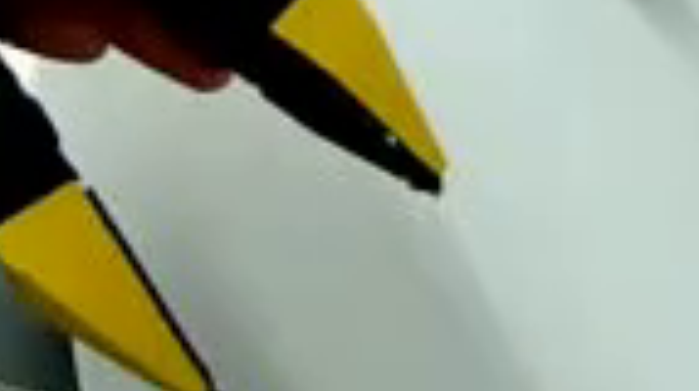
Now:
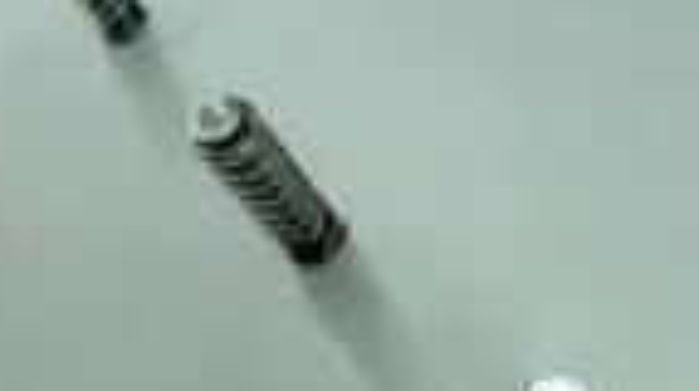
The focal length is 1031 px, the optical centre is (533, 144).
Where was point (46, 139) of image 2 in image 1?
[558, 62]
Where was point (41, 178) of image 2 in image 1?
[556, 96]
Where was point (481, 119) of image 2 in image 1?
out of view
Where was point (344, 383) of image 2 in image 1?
out of view
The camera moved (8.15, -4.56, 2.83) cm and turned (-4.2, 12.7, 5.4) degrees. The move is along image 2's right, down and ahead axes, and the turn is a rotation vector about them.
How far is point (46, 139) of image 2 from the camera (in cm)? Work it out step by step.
Match in image 1: (558, 62)
Lens distortion: too large to triangulate
Depth by eye: about 29.0 cm
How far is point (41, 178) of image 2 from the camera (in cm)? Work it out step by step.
Match in image 1: (556, 96)
Lens distortion: too large to triangulate
Depth by eye: about 28.3 cm
